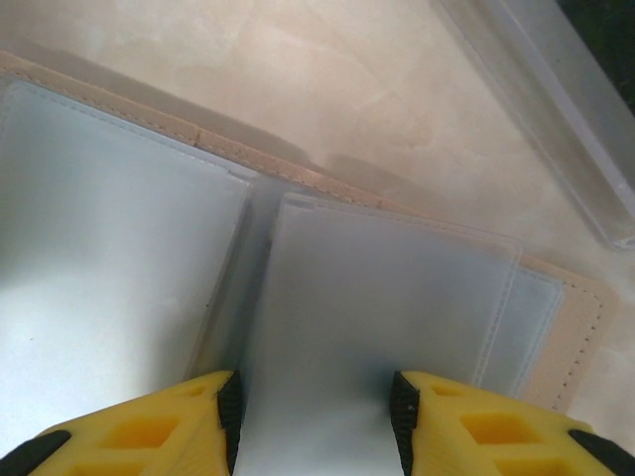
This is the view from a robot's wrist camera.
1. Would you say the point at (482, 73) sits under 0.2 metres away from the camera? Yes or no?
yes
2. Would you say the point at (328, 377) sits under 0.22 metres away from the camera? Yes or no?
yes
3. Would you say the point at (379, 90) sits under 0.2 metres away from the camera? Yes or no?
yes
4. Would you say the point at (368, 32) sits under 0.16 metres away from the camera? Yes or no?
yes
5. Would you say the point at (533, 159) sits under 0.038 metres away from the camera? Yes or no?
no
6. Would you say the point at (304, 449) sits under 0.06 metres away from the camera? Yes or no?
no
